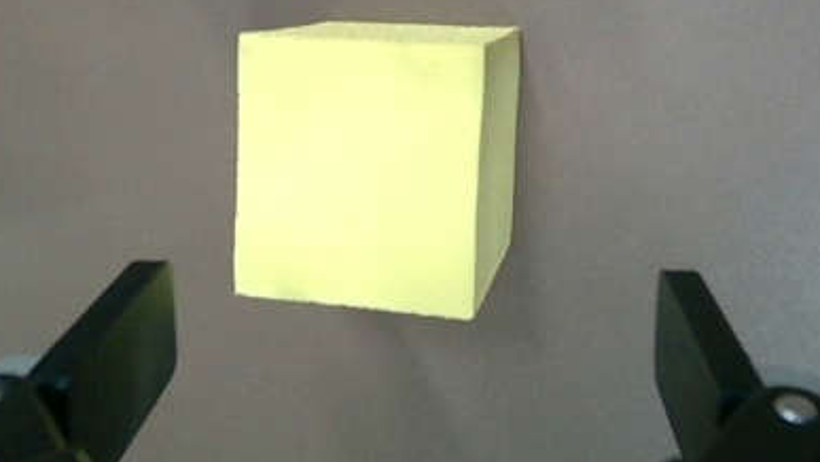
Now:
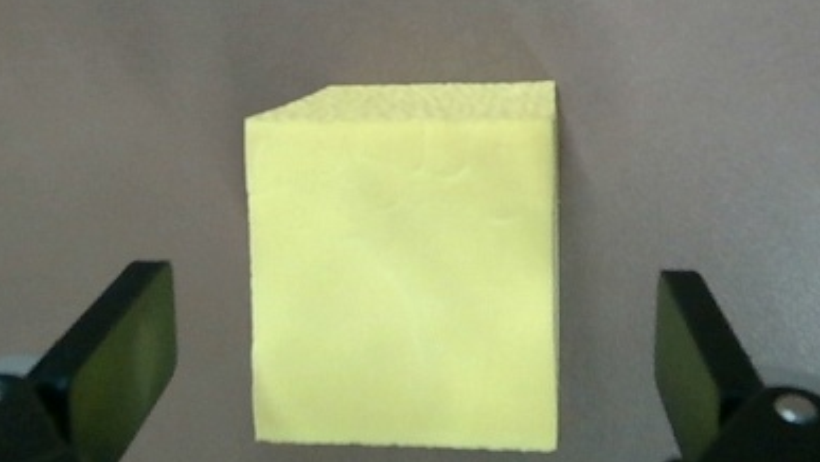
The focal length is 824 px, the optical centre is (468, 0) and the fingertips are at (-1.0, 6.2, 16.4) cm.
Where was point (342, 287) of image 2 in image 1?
[308, 174]
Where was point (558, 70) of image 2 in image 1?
[523, 19]
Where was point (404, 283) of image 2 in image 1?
[357, 174]
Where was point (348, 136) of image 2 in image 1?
[319, 51]
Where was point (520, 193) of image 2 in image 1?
[455, 105]
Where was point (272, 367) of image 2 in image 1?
[250, 236]
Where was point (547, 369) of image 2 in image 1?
[469, 253]
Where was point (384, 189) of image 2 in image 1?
[346, 96]
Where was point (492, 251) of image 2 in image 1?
[429, 152]
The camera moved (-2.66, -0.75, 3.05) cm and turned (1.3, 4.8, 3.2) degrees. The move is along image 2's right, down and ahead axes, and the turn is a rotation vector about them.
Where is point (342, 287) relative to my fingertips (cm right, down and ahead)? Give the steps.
Same point in image 1: (308, 174)
Lens distortion: small
With the camera's turn undone = (308, 174) rotated by (-1.3, -4.8, -3.2) degrees = (245, 208)
Disparity in x = 245 − 342 = -97 px
Pixels from centre = 245 − 468 = -223 px
Depth = (focal length × move right − pixels from centre × move ahead) / disparity = (824 × (-2.66) − (-223) × 3.05) / (-97) = (-2191.84 − (-680.15)) / (-97) = -1511.69 / (-97) = 15.6 cm
Right of the camera = (x − centre x) × depth / focal length = (342 − 468) × 15.6 / 824 = -2.4 cm
Down from the camera = (y − centre y) × depth / focal length = (287 − 0) × 15.6 / 824 = 5.4 cm
From the fingertips = (right, down, depth) − fingertips = (-2.4, 5.4, 15.6) − (-1.0, 6.2, 16.4) = (-1.4, -0.8, -0.8) cm
Would the fingertips close on that exact spot? yes
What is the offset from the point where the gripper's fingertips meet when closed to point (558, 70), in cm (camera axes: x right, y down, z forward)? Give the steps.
Same point in image 1: (523, 19)
Lens distortion: small
With the camera's turn undone = (523, 19) rotated by (-1.3, -4.8, -3.2) degrees = (455, 36)
Disparity in x = 455 − 558 = -103 px
Pixels from centre = 455 − 468 = -13 px
Depth = (focal length × move right − pixels from centre × move ahead) / disparity = (824 × (-2.66) − (-13) × 3.05) / (-103) = (-2191.84 − (-39.65)) / (-103) = -2152.19 / (-103) = 20.9 cm
Right of the camera = (x − centre x) × depth / focal length = (558 − 468) × 20.9 / 824 = 2.3 cm
Down from the camera = (y − centre y) × depth / focal length = (70 − 0) × 20.9 / 824 = 1.8 cm
From the fingertips = (right, down, depth) − fingertips = (2.3, 1.8, 20.9) − (-1.0, 6.2, 16.4) = (3.3, -4.4, 4.5) cm
Would the fingertips close on that exact spot? no
